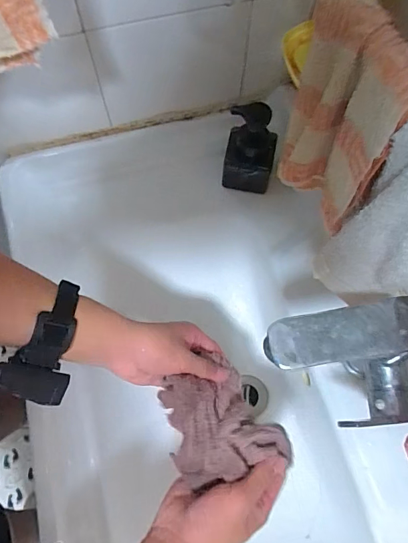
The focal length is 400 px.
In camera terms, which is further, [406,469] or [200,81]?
[200,81]

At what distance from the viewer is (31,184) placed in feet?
1.89

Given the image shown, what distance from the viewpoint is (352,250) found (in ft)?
1.06

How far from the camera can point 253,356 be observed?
634mm

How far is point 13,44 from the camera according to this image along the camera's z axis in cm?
34.7

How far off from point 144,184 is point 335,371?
0.37m

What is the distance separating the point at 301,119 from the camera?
0.39 metres

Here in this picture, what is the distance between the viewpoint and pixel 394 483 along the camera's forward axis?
45.5cm

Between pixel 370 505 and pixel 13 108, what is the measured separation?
638 mm

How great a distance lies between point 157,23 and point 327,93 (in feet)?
0.79

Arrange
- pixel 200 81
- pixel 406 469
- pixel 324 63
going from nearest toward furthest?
1. pixel 324 63
2. pixel 406 469
3. pixel 200 81

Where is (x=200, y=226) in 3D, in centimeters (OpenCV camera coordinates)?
(-0.5, -7.0, 60.8)

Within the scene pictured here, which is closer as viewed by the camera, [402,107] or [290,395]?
[402,107]

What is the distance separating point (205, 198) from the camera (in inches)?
23.97

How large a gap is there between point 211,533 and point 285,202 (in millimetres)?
409

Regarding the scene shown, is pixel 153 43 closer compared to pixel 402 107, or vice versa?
pixel 402 107

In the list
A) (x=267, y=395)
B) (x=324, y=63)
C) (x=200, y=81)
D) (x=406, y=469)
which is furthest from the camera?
(x=267, y=395)

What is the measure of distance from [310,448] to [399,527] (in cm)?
14.4

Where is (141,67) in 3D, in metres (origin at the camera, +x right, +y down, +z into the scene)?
(-0.082, -0.268, 0.511)

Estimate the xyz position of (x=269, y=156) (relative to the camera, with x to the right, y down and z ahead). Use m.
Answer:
(0.090, -0.157, 0.542)

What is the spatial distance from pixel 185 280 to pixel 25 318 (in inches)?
11.64

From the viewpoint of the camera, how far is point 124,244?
1.967 feet

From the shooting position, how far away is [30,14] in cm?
32.9
